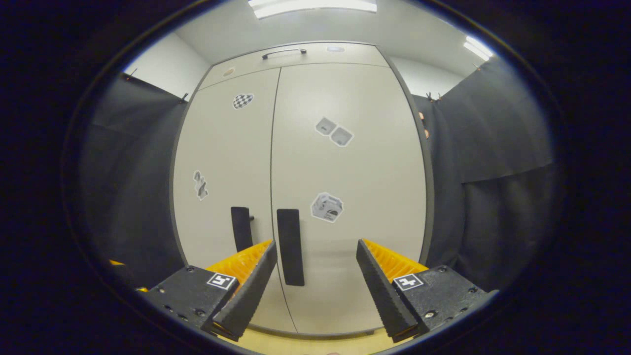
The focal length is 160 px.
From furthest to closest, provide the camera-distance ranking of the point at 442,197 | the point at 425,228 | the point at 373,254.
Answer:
the point at 442,197
the point at 425,228
the point at 373,254

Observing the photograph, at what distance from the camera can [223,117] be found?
10.01 inches

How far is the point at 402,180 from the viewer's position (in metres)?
0.222

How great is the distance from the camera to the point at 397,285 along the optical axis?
0.205 ft

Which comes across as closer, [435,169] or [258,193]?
[258,193]

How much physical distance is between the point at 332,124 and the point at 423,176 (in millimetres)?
178

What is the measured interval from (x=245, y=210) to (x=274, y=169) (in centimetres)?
8.4

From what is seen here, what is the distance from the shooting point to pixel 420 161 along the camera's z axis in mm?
220

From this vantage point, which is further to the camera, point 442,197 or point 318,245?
point 442,197

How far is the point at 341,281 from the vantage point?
0.215 meters

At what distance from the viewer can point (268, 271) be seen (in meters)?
0.113

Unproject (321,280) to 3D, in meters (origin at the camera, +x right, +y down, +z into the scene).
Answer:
(0.008, 0.191, 0.218)

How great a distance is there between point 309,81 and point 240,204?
0.946 ft

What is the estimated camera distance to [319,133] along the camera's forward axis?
0.239m

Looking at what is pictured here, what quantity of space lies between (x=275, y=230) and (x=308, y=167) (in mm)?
123

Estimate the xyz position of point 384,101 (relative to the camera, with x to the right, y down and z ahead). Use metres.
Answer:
(0.124, -0.164, 0.235)

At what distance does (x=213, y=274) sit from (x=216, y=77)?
1.613ft

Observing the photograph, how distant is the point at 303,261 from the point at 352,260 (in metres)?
0.077

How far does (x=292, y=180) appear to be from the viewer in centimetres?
23.6

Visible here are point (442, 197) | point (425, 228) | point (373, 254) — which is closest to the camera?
point (373, 254)

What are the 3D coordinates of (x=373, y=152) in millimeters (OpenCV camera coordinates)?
(89, -51, 229)

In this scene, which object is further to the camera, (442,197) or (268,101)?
(442,197)

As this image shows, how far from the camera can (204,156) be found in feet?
0.808
